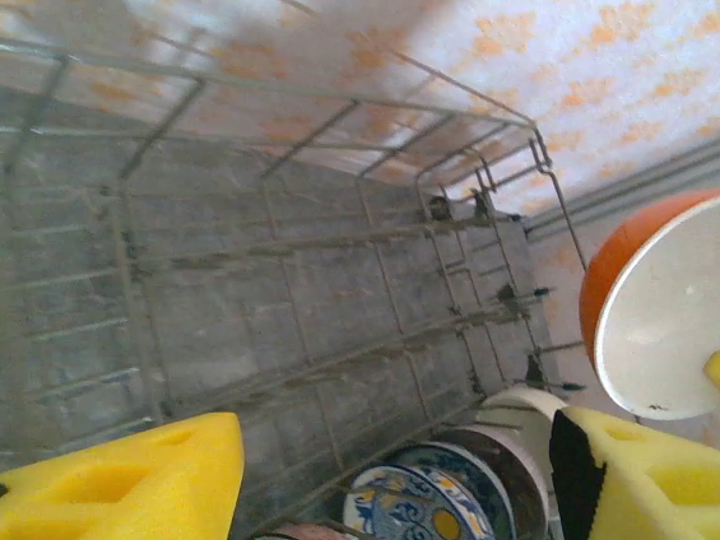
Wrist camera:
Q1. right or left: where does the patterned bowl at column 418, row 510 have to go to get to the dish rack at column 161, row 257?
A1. left

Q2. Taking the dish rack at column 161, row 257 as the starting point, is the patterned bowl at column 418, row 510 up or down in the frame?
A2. down

